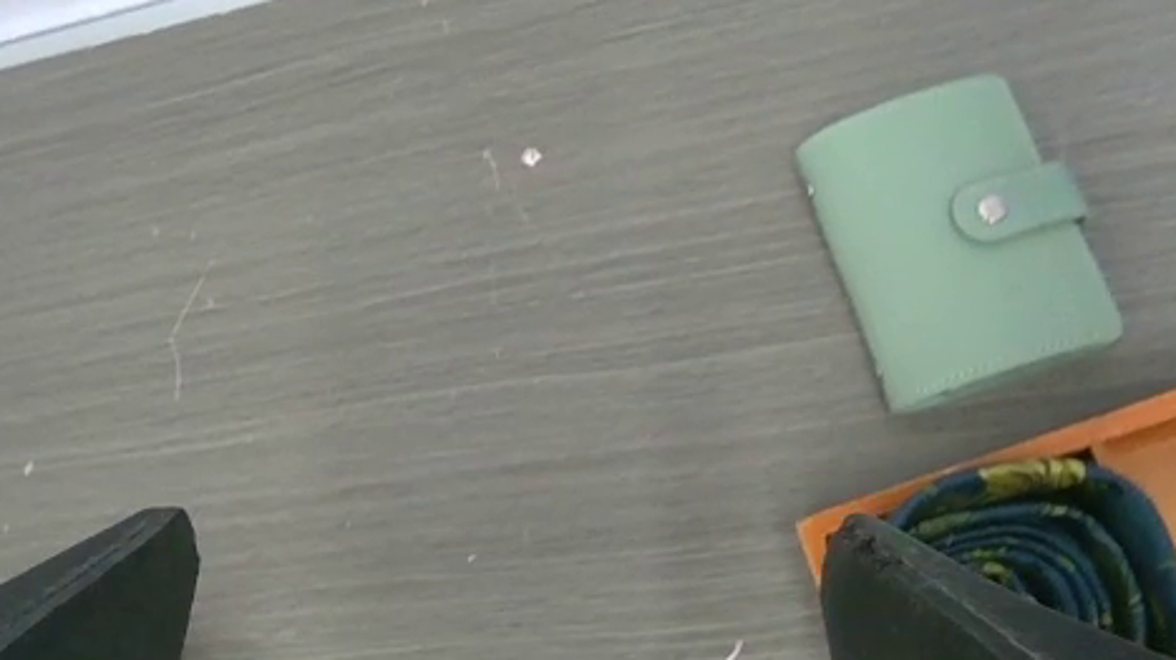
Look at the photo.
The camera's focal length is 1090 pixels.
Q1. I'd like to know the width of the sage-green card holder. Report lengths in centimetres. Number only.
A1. 8.0

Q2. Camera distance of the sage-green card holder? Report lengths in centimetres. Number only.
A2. 35.9

